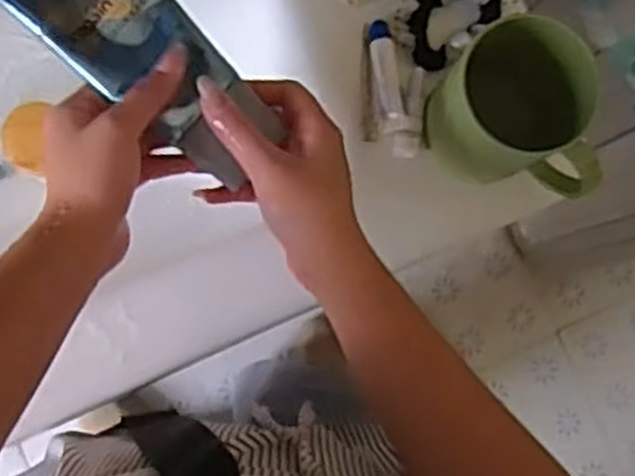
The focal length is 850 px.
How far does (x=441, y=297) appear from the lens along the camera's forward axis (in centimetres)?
149.0

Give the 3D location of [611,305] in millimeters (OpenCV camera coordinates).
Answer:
(524, 123, 1522)

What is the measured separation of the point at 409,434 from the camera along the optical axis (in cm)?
44.3

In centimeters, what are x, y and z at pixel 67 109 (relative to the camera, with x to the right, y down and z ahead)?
(-14.1, -7.2, 48.4)

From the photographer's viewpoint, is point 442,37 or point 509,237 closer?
point 442,37

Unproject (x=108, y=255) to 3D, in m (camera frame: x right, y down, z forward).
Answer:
(-0.117, 0.010, 0.475)

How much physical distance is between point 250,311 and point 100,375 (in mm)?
106

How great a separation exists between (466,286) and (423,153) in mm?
937

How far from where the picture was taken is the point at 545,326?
1.497 metres

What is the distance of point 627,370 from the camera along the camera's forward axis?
4.967 ft

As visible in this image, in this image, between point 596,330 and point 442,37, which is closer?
point 442,37

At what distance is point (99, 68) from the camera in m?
0.496

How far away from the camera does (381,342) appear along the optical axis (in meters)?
0.458

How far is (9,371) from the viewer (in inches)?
15.87

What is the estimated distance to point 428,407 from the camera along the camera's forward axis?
443mm

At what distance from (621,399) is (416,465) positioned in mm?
1174

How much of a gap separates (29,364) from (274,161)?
0.168 metres

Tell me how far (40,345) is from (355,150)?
0.869 feet

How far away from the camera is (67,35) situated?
491 millimetres

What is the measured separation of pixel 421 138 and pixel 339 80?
0.074 meters
